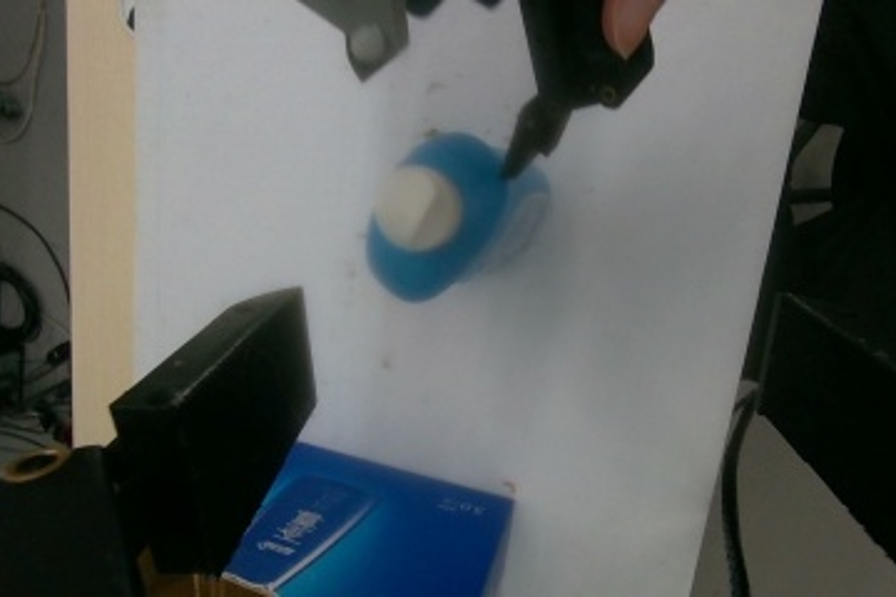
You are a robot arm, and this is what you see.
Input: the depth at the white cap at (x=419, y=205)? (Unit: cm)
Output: Approximately 20.3 cm.
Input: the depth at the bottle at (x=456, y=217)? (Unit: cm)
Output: Approximately 21.3 cm.
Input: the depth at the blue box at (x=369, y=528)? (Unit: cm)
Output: Approximately 36.1 cm.
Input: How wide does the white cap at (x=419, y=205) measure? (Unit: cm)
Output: About 3.3 cm.
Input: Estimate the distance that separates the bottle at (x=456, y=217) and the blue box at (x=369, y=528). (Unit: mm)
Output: 246 mm
